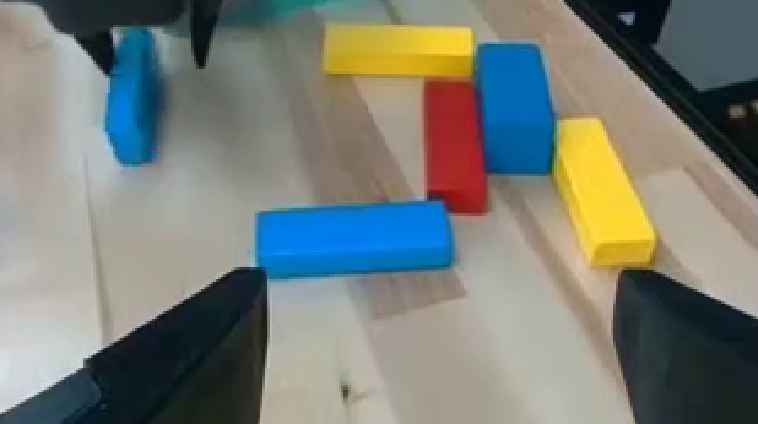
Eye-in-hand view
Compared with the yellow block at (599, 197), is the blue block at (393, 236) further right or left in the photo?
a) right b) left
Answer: b
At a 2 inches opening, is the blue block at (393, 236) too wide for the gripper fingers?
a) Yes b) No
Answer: b
